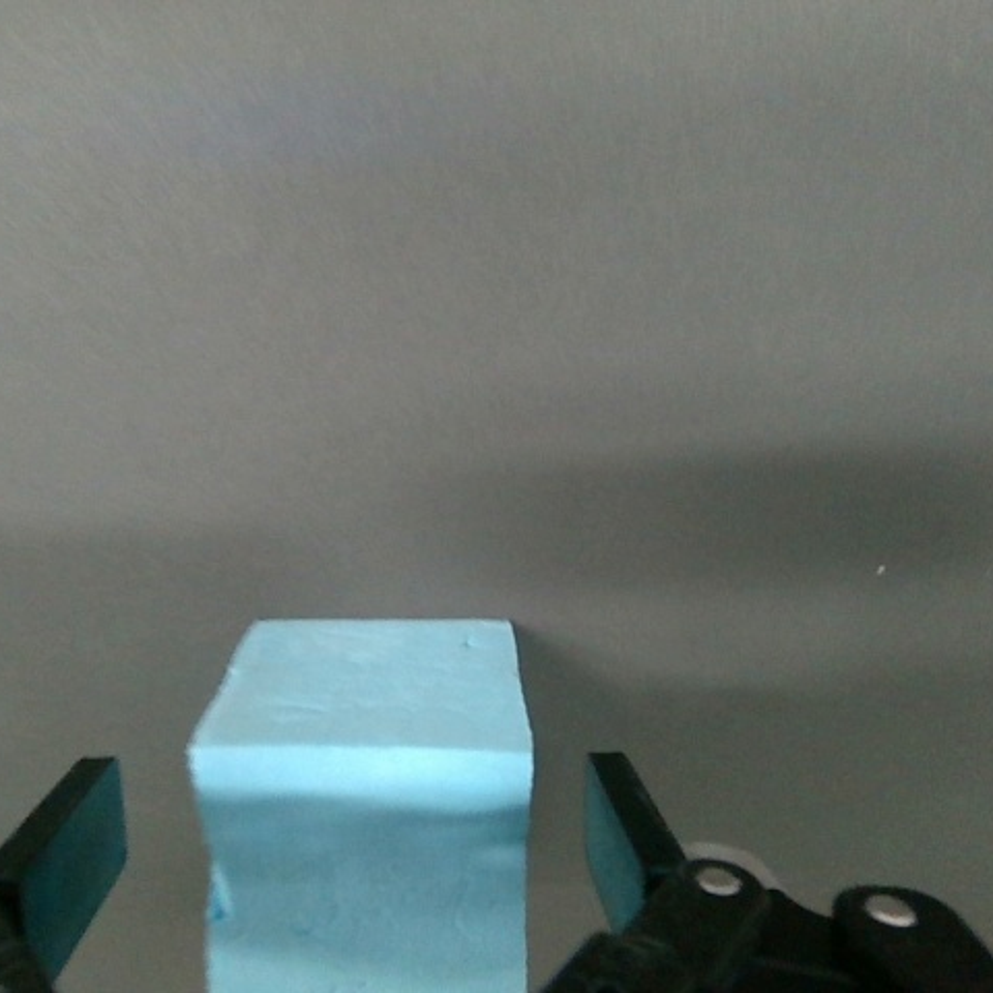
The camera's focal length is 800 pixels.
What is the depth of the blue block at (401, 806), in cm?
14.1
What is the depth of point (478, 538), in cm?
18.8
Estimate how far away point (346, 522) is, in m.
0.188
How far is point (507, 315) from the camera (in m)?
0.176
